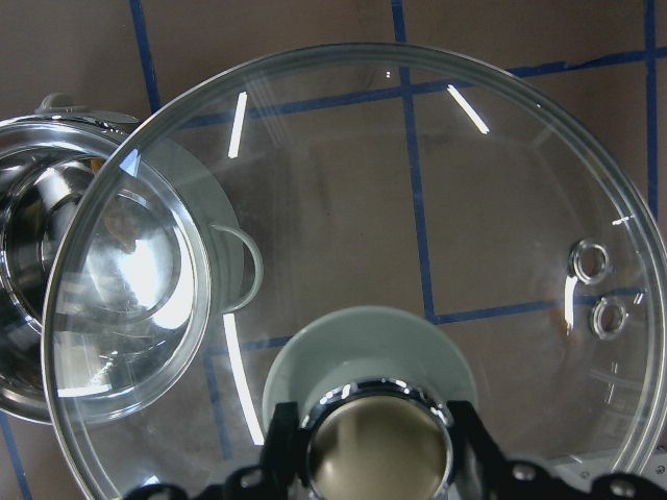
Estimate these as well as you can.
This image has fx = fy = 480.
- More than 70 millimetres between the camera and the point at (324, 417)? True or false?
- True.
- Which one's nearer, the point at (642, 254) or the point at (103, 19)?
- The point at (642, 254).
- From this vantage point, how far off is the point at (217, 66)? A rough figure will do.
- 456 millimetres.
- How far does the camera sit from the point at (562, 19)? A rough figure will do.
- 450 millimetres.
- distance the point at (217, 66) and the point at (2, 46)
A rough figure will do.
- 203 millimetres.
